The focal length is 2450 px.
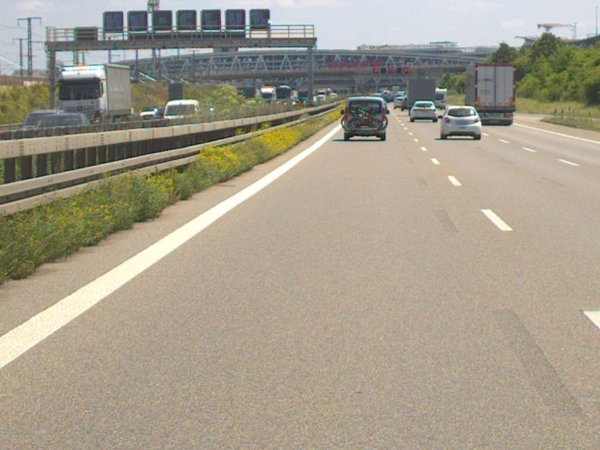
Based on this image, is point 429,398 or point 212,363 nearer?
point 429,398

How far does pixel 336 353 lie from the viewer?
15011 millimetres

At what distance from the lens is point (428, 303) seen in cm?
1875

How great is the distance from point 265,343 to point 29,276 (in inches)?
214

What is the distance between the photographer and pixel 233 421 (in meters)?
11.9

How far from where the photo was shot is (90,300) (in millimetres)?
18691

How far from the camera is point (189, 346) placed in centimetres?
1541

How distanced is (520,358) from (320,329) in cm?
219

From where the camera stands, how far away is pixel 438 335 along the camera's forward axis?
16263 millimetres

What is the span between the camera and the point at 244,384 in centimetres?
1352

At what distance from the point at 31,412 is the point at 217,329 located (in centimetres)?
455

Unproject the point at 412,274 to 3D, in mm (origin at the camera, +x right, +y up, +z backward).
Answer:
(1001, -437, -21865)

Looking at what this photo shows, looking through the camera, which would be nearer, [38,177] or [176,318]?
[176,318]

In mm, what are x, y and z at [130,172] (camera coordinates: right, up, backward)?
(-2232, 698, -32445)

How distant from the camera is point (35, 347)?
15272 mm

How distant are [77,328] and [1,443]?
18.3 feet

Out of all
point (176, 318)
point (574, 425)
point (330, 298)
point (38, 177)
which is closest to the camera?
point (574, 425)

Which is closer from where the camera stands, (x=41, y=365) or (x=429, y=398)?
(x=429, y=398)

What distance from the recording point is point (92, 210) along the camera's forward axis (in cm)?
2576

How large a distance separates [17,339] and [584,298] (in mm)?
5274

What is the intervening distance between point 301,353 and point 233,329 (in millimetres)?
1666

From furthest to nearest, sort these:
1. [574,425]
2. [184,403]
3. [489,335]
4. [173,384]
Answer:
[489,335], [173,384], [184,403], [574,425]

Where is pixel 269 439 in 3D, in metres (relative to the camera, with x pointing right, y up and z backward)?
(-0.14, -0.97, -11.21)
